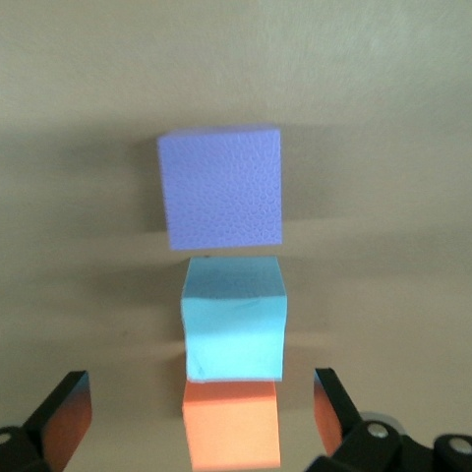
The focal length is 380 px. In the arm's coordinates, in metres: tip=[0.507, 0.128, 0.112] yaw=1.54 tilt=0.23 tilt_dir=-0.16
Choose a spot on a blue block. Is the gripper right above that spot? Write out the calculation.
Blue block: at (235, 329)
Spot straight below the gripper: (210, 309)
Offset right in the image ≈ 0.014 m
Offset up in the image ≈ -0.013 m
Image right, in the arm's axes = (cos(yaw), sin(yaw)) = (cos(1.54), sin(1.54)) = (0.031, 1.000)
Image up, in the arm's axes = (-sin(yaw), cos(yaw)) = (-1.000, 0.031)
Move = offset right · image right + offset up · image up = 0.014 · (0.031, 1.000) + (-0.013) · (-1.000, 0.031) = (0.013, 0.014) m
Target = tip + move = (0.507, 0.128) + (0.013, 0.014) = (0.520, 0.142) m
Distance to move = √(0.013² + 0.014²) = 0.019 m
Lined up (within 0.02 m)? 0.019 < 0.02, so yes
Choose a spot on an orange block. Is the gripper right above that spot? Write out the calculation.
Orange block: at (231, 426)
Spot straight below the gripper: (210, 309)
Offset right in the image ≈ 0.012 m
Offset up in the image ≈ -0.091 m
Image right, in the arm's axes = (cos(yaw), sin(yaw)) = (cos(1.54), sin(1.54)) = (0.031, 1.000)
Image up, in the arm's axes = (-sin(yaw), cos(yaw)) = (-1.000, 0.031)
Move = offset right · image right + offset up · image up = 0.012 · (0.031, 1.000) + (-0.091) · (-1.000, 0.031) = (0.091, 0.009) m
Target = tip + move = (0.507, 0.128) + (0.091, 0.009) = (0.598, 0.137) m
Distance to move = √(0.091² + 0.009²) = 0.091 m
Lined up (within 0.02 m)? 0.091 ≥ 0.02, so no
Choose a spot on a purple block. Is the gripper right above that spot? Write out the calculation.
Purple block: at (221, 188)
Spot straight below the gripper: (210, 309)
Offset right in the image ≈ 0.007 m
Offset up in the image ≈ 0.071 m
Image right, in the arm's axes = (cos(yaw), sin(yaw)) = (cos(1.54), sin(1.54)) = (0.031, 1.000)
Image up, in the arm's axes = (-sin(yaw), cos(yaw)) = (-1.000, 0.031)
Move = offset right · image right + offset up · image up = 0.007 · (0.031, 1.000) + 0.071 · (-1.000, 0.031) = (-0.071, 0.009) m
Target = tip + move = (0.507, 0.128) + (-0.071, 0.009) = (0.436, 0.137) m
Distance to move = √((-0.071)² + 0.009²) = 0.072 m
Lined up (within 0.02 m)? 0.072 ≥ 0.02, so no
